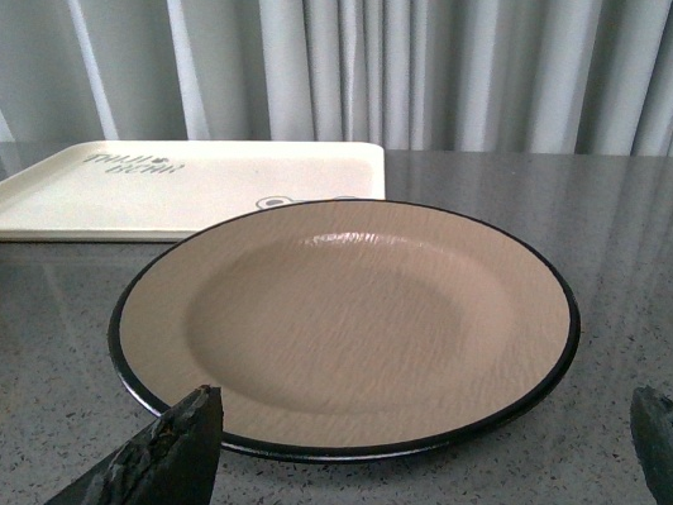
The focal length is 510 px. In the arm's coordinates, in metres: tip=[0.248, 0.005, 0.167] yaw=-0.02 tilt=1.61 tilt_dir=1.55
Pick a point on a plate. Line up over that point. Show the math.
Plate: at (362, 329)
Going straight down, the gripper lands: below the picture
Error right in the picture ~ -0.018 m
Error up in the picture ~ 0.159 m
Picture right, in the arm's axes = (cos(yaw), sin(yaw)) = (cos(-0.02), sin(-0.02)) = (1.000, -0.020)
Picture up, in the arm's axes = (-sin(yaw), cos(yaw)) = (0.020, 1.000)
Move = error right * picture right + error up * picture up = -0.018 * (1.000, -0.020) + 0.159 * (0.020, 1.000) = (-0.015, 0.159) m
Goal = tip + move = (0.248, 0.005) + (-0.015, 0.159) = (0.233, 0.164) m
Distance to move = sqrt((-0.015)**2 + 0.159**2) = 0.160 m
Already lined up (within 0.02 m)? 0.160 >= 0.02, so no
